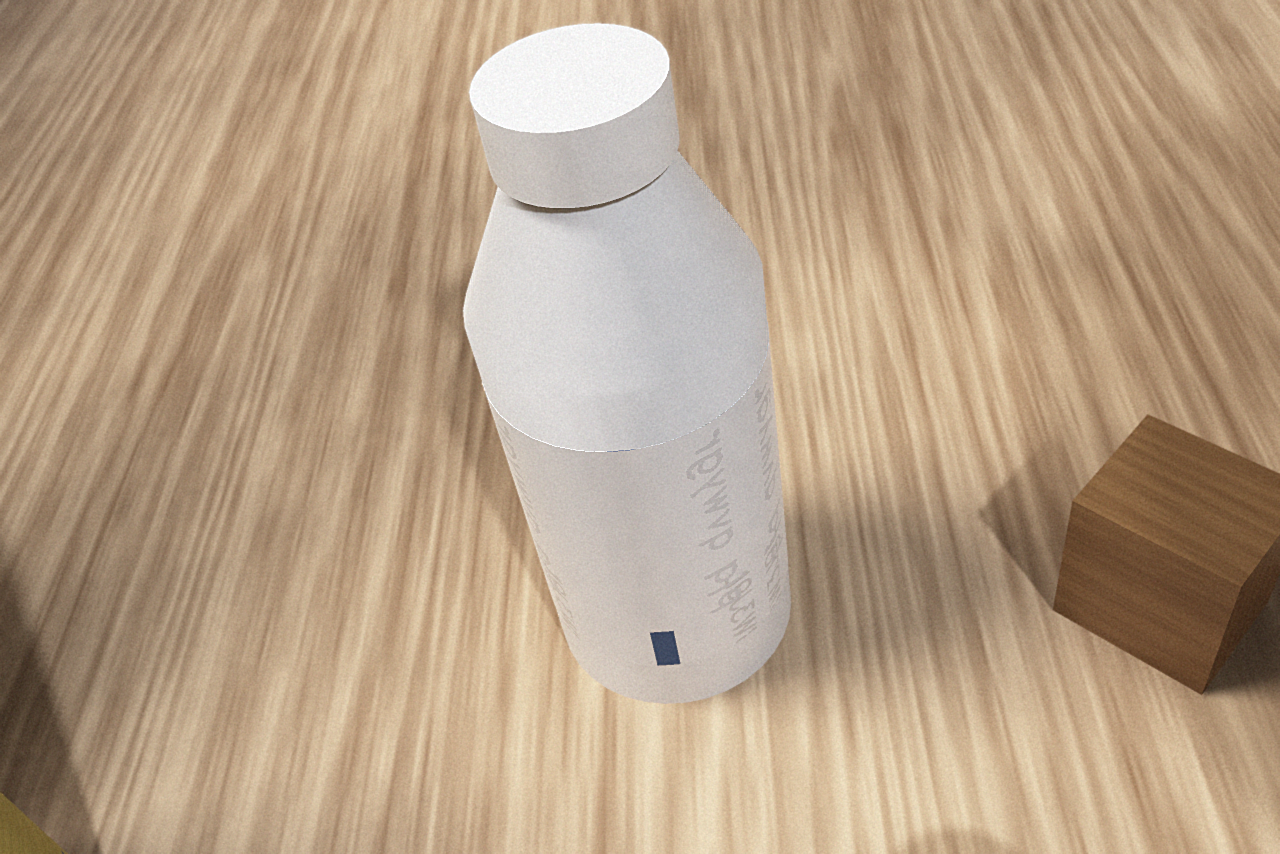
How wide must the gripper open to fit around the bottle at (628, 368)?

49 mm.

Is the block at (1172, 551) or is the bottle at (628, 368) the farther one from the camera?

The block.

